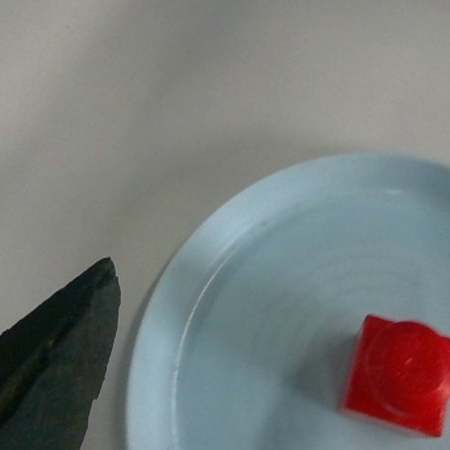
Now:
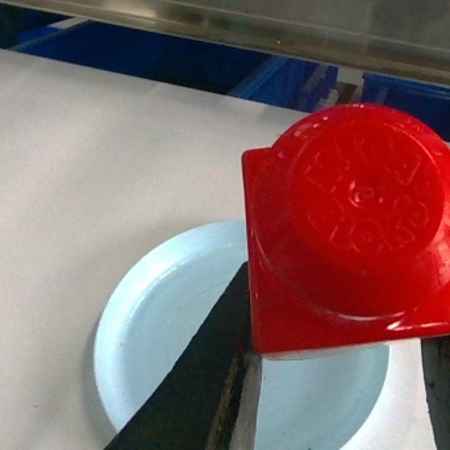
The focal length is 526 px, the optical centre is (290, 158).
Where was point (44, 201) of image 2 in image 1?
[57, 85]
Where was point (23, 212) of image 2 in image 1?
[26, 103]
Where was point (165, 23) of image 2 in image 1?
out of view
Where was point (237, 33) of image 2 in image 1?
out of view
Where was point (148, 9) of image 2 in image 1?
out of view
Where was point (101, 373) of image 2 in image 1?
[143, 438]
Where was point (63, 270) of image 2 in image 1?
[86, 213]
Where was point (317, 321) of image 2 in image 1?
on the gripper
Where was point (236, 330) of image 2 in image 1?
on the gripper
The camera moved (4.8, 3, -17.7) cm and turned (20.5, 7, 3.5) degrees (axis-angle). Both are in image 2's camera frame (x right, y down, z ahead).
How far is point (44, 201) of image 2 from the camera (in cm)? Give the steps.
In image 1: (57, 85)
Lens distortion: small
Without the rotation = (57, 85) rotated by (-20.5, -7, -3.5) degrees = (-29, 295)
Shift in y = 295 - 201 = 94 px
Pixels from centre = 295 - 158 = 137 px
Depth = (focal length * move down - pixels from centre * move ahead) / shift = (526 * 3 - 137 * (-17.7)) / 94 = (1578 - (-2424.9)) / 94 = 4002.9 / 94 = 42.6 cm
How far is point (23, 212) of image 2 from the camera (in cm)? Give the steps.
In image 1: (26, 103)
Lens distortion: small
Without the rotation = (26, 103) rotated by (-20.5, -7, -3.5) degrees = (-69, 318)
Shift in y = 318 - 212 = 106 px
Pixels from centre = 318 - 158 = 160 px
Depth = (focal length * move down - pixels from centre * move ahead) / shift = (526 * 3 - 160 * (-17.7)) / 106 = (1578 - (-2832)) / 106 = 4410 / 106 = 41.6 cm
